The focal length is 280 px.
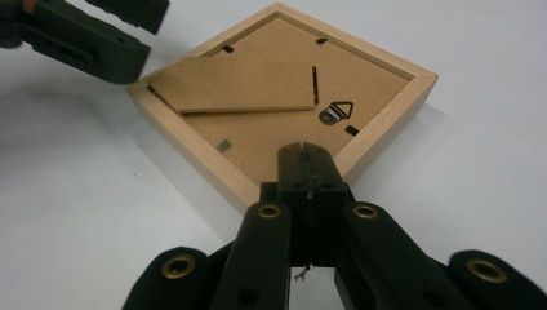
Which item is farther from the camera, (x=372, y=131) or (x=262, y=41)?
(x=262, y=41)

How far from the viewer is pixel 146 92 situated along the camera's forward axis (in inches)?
5.88

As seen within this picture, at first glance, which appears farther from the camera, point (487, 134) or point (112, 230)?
point (487, 134)

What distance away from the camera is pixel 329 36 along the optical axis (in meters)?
0.173

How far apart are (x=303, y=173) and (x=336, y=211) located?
1.3 centimetres

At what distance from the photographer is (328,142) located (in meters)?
0.129

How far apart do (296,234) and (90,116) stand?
17.4 centimetres

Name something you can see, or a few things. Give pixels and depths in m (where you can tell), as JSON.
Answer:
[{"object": "metal hanger", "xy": [336, 111]}, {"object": "folding stand", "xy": [239, 83], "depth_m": 0.148}]

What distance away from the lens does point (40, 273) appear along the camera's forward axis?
5.02 inches

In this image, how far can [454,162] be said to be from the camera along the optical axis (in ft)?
0.495

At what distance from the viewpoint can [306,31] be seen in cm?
18.2

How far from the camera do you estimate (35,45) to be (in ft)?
0.415

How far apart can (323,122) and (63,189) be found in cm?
14.4

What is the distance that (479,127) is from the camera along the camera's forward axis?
16.4 cm

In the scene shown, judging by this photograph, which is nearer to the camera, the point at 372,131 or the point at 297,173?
the point at 297,173

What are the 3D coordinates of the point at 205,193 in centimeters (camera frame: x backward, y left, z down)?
(-14.7, 3.5, 2.0)

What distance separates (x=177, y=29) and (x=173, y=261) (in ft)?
0.767

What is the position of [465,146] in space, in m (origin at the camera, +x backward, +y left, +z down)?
(-0.156, -0.108, -0.005)
